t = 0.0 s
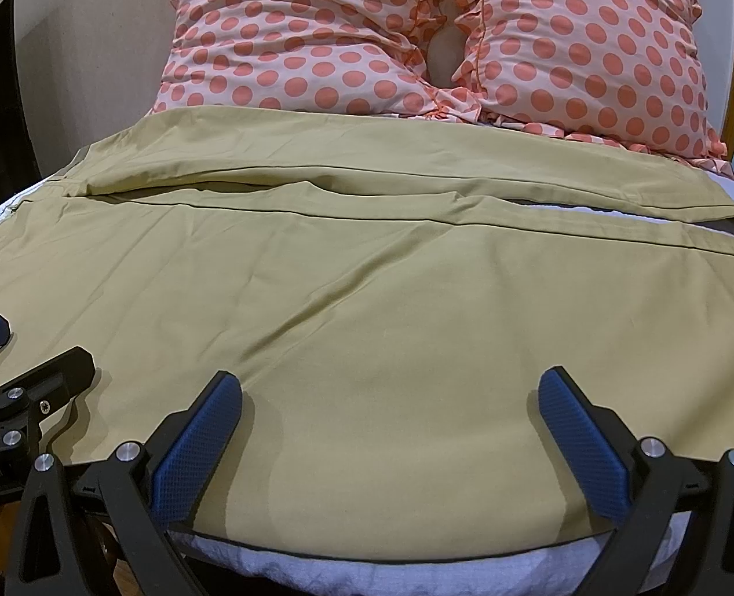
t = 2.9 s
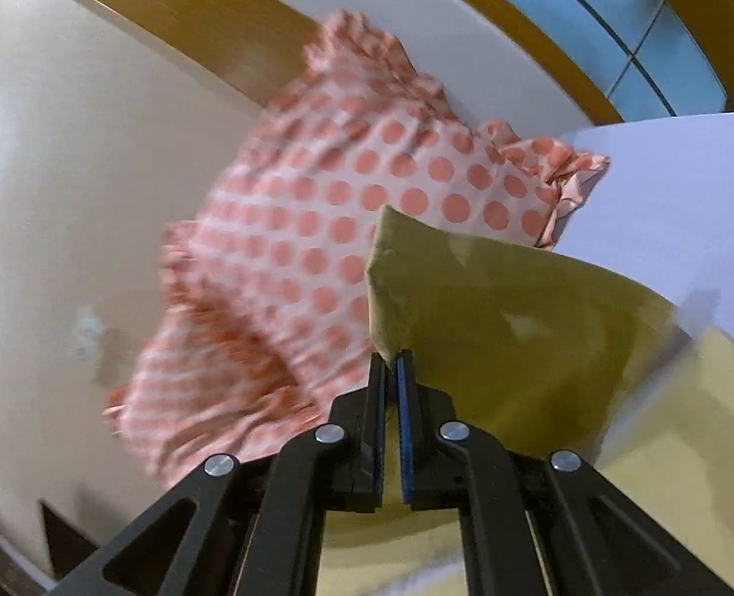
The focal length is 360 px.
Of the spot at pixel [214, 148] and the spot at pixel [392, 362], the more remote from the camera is the spot at pixel [214, 148].
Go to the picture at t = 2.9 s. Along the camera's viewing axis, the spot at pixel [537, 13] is 598 mm out.
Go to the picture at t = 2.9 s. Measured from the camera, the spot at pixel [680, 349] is 107 mm away.
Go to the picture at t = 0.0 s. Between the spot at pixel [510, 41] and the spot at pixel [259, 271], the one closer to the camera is the spot at pixel [259, 271].
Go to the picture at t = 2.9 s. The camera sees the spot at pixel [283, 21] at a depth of 335 mm.
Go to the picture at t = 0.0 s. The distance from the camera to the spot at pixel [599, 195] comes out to 214 mm.
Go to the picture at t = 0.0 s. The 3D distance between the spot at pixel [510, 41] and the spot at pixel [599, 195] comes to 261 mm.
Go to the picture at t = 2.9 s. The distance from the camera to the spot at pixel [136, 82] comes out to 351 mm.
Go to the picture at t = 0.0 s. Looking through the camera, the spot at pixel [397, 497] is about 89 mm away.
